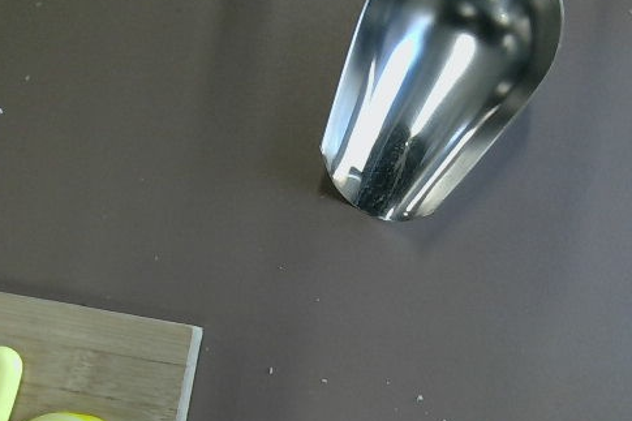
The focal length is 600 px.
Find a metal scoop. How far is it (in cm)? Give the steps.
Position in the image: (446, 90)
Opposite edges: (346, 60), (515, 114)
Size in pixels = √((515 - 346)² + (114 - 60)²) = 177 px
Physical size ≈ 8.9 cm
Depth = focal length × physical size / size in pixels = 600 × 8.9 / 177 = 30.2 cm
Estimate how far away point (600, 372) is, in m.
0.33
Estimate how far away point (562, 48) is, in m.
0.34
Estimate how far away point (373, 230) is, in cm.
33.0
